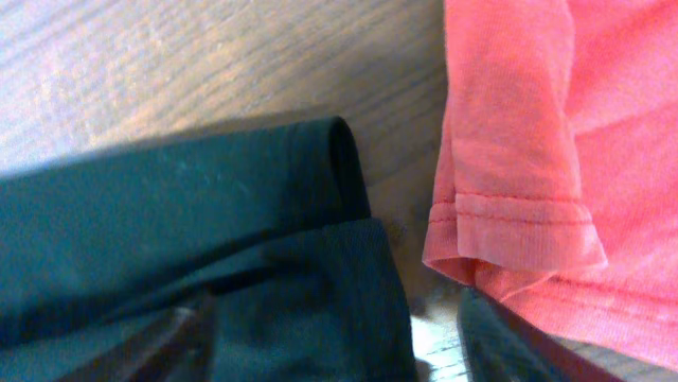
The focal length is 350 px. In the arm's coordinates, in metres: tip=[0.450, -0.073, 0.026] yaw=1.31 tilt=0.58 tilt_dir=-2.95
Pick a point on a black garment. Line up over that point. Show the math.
Black garment: at (227, 215)
Spot straight below the gripper: (354, 297)
Gap right in the image ≈ -0.052 m
Gap up in the image ≈ 0.028 m
Image right, in the arm's axes = (cos(yaw), sin(yaw)) = (cos(1.31), sin(1.31)) = (0.258, 0.966)
Image up, in the arm's axes = (-sin(yaw), cos(yaw)) = (-0.966, 0.258)
Move = gap right · image right + gap up · image up = -0.052 · (0.258, 0.966) + 0.028 · (-0.966, 0.258) = (-0.040, -0.043) m
Goal = tip + move = (0.450, -0.073) + (-0.040, -0.043) = (0.410, -0.116) m
Length of the move = √((-0.040)² + (-0.043)²) = 0.059 m
Lined up to begin with (within 0.02 m)? 0.059 ≥ 0.02, so no
